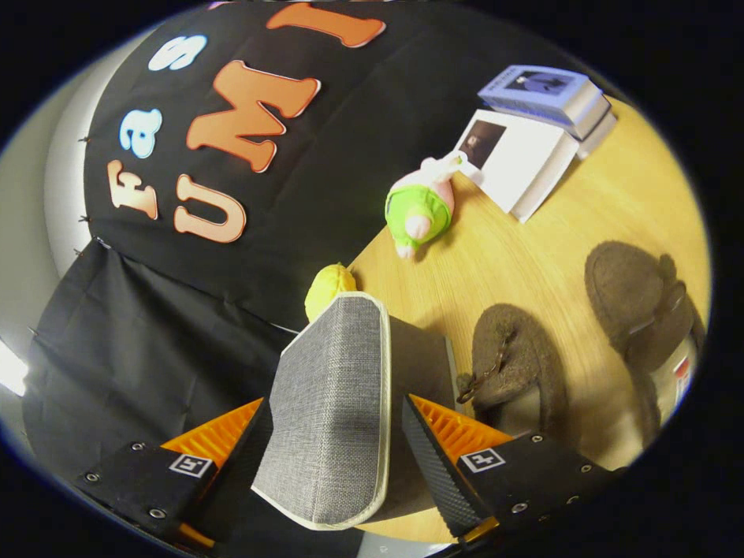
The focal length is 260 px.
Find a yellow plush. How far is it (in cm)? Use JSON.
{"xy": [329, 288], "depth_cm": 58.7}
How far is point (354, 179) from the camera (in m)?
0.645
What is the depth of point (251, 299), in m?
1.103
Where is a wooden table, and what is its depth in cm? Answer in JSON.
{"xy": [534, 251], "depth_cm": 23.7}
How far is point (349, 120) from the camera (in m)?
0.505
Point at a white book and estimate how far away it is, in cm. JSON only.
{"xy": [519, 161], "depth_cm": 23.3}
